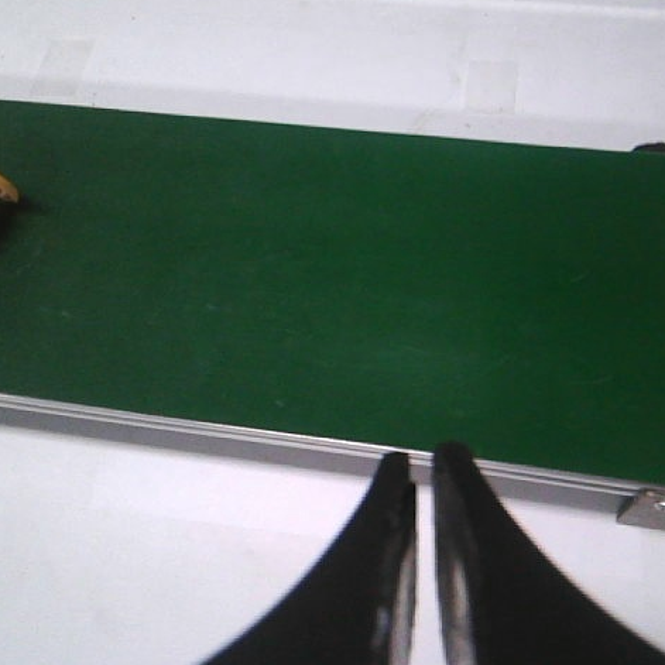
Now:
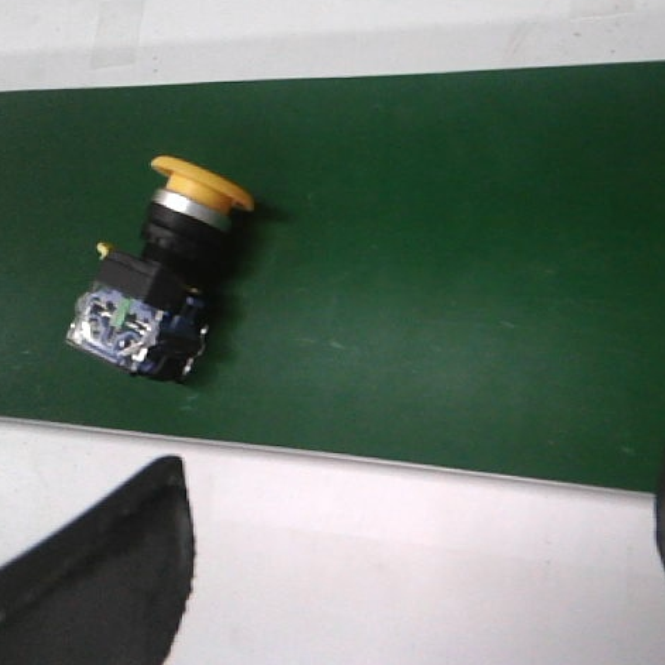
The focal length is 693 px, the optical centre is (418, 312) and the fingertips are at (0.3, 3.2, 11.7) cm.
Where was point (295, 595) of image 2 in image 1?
[165, 578]
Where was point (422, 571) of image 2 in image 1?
[290, 556]
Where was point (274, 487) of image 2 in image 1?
[155, 479]
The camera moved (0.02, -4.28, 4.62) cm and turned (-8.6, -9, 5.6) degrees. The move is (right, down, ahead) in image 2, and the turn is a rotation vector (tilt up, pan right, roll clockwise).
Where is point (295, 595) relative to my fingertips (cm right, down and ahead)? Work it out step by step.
Match in image 1: (165, 578)
Lens distortion: small
With the camera's turn undone = (165, 578) rotated by (8.6, 9, -5.6) degrees = (311, 472)
Shift in y = 472 - 595 = -123 px
Pixels from centre = 472 - 312 = 160 px
Depth = (focal length * move down - pixels from centre * move ahead) / shift = (693 * (-4.28) - 160 * 4.62) / (-123) = (-2966.04 - 739.2) / (-123) = -3705.24 / (-123) = 30.1 cm
Right of the camera = (x - centre x) * depth / focal length = (295 - 418) * 30.1 / 693 = -5.3 cm
Down from the camera = (y - centre y) * depth / focal length = (595 - 312) * 30.1 / 693 = 12.3 cm
From the fingertips = (right, down, depth) - fingertips = (-5.3, 12.3, 30.1) - (0.3, 3.2, 11.7) = (-5.6, 9.1, 18.4) cm
If I closed now, would that point be between the fingertips? no
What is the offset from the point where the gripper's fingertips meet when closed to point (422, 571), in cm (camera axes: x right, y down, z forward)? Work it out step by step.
Match in image 1: (290, 556)
Lens distortion: small
With the camera's turn undone = (290, 556) rotated by (8.6, 9, -5.6) degrees = (421, 447)
Shift in y = 447 - 571 = -124 px
Pixels from centre = 447 - 312 = 135 px
Depth = (focal length * move down - pixels from centre * move ahead) / shift = (693 * (-4.28) - 135 * 4.62) / (-124) = (-2966.04 - 623.7) / (-124) = -3589.74 / (-124) = 28.9 cm
Right of the camera = (x - centre x) * depth / focal length = (422 - 418) * 28.9 / 693 = 0.2 cm
Down from the camera = (y - centre y) * depth / focal length = (571 - 312) * 28.9 / 693 = 10.8 cm
From the fingertips = (right, down, depth) - fingertips = (0.2, 10.8, 28.9) - (0.3, 3.2, 11.7) = (-0.1, 7.6, 17.2) cm
If I closed now, would that point be between the fingertips? no
